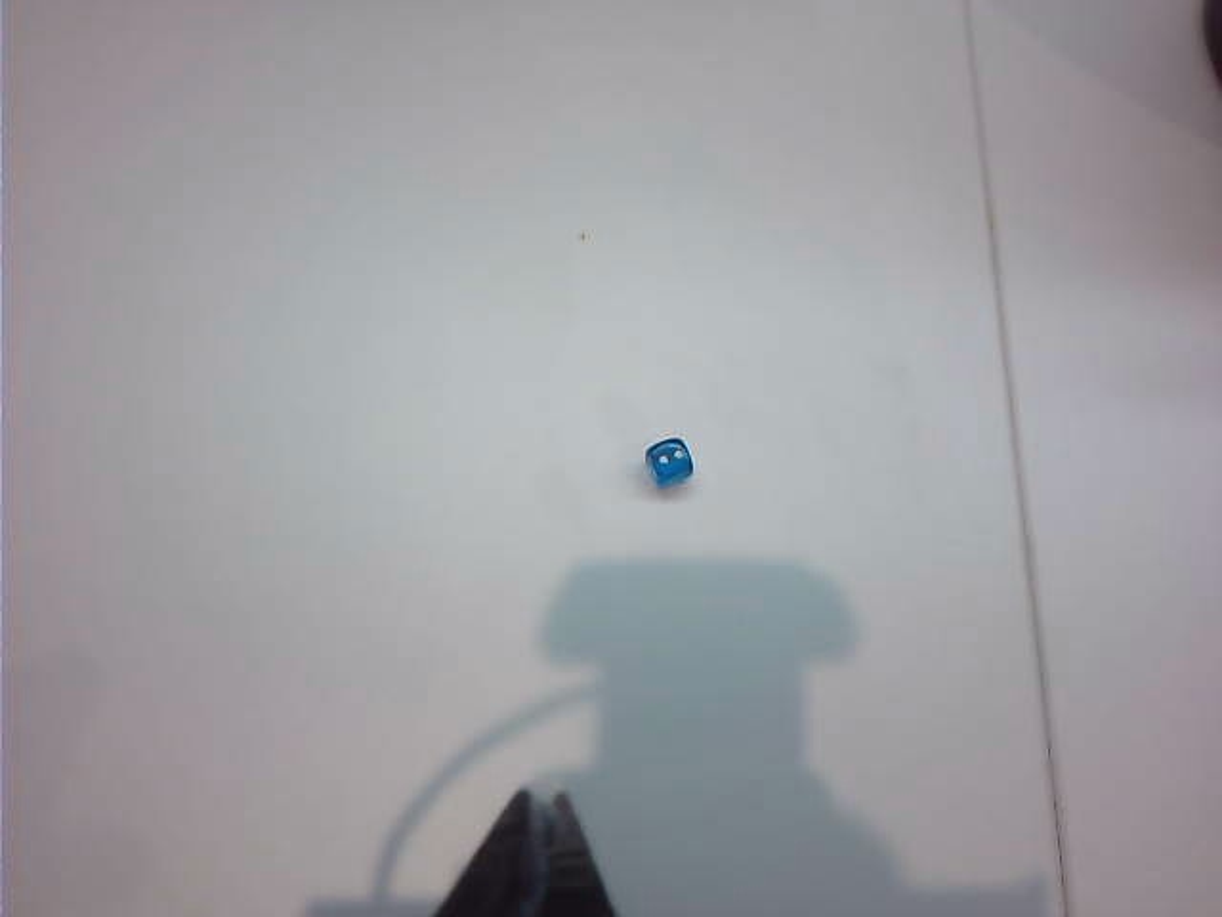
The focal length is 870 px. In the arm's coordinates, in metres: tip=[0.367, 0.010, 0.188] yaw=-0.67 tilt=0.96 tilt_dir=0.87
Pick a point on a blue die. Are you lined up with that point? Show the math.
Blue die: pixel (669, 459)
Where the gripper would land, going straight down: (570, 820)
Offset right in the picture ≈ 0.026 m
Offset up in the picture ≈ 0.099 m
Picture right, in the arm's axes = (cos(yaw), sin(yaw)) = (cos(-0.67), sin(-0.67)) = (0.784, -0.621)
Picture up, in the arm's axes = (-sin(yaw), cos(yaw)) = (0.621, 0.784)
Move = offset right × picture right + offset up × picture up = 0.026 × (0.784, -0.621) + 0.099 × (0.621, 0.784) = (0.082, 0.061) m
Target = tip + move = (0.367, 0.010) + (0.082, 0.061) = (0.449, 0.071) m
Length of the move = √(0.082² + 0.061²) = 0.102 m
Lined up (within 0.02 m)? 0.102 ≥ 0.02, so no
